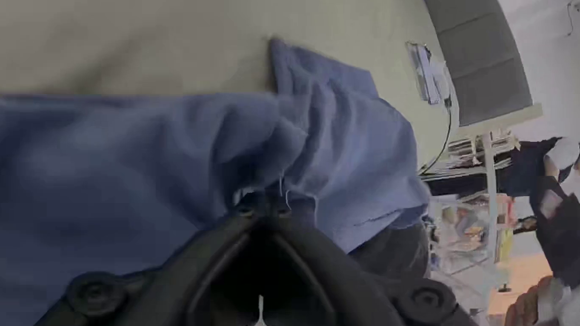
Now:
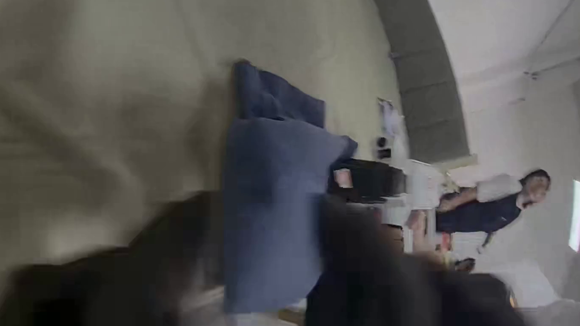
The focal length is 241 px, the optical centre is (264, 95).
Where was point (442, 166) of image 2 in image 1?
[501, 121]
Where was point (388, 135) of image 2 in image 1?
[429, 87]
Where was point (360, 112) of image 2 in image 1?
[368, 64]
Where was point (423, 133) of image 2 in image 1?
[473, 81]
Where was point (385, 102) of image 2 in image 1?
[419, 47]
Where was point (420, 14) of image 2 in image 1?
out of view
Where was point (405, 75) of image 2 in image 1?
[440, 11]
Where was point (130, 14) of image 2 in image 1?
out of view
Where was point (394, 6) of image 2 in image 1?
out of view
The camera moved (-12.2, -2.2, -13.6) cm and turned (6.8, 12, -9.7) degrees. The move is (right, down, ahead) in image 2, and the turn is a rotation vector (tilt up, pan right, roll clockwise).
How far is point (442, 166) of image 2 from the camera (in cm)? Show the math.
Match in image 1: (501, 121)
Lens distortion: too large to triangulate
Depth by eye: about 78.9 cm
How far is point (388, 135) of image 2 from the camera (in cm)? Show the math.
Match in image 1: (429, 87)
Lens distortion: too large to triangulate
Depth by eye: about 73.0 cm
